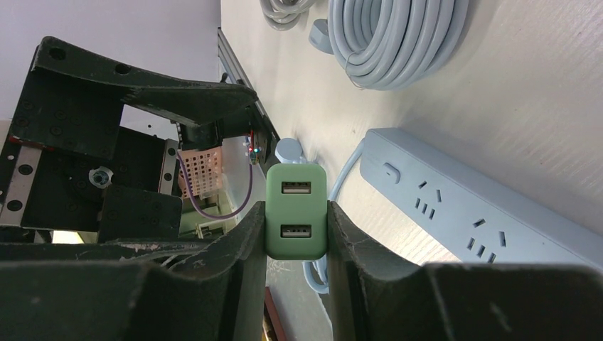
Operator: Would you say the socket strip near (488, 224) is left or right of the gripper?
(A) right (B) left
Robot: A
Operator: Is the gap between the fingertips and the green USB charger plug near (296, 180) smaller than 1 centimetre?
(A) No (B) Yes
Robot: A
